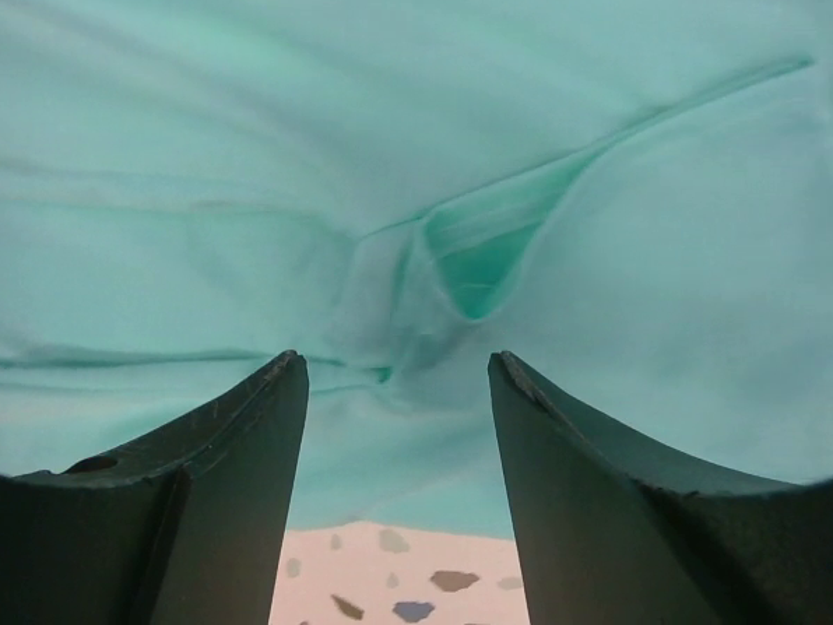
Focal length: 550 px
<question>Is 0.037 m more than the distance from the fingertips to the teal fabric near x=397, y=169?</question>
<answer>No</answer>
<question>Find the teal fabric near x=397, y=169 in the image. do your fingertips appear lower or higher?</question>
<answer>Lower</answer>
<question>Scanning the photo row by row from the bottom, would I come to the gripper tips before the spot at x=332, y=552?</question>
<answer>No</answer>
